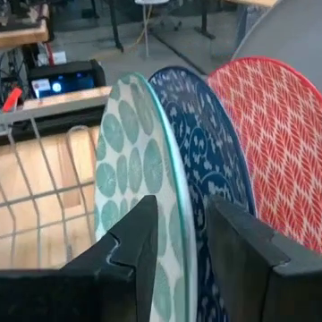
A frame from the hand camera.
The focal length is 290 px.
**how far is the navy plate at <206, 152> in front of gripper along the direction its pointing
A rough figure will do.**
3cm forward.

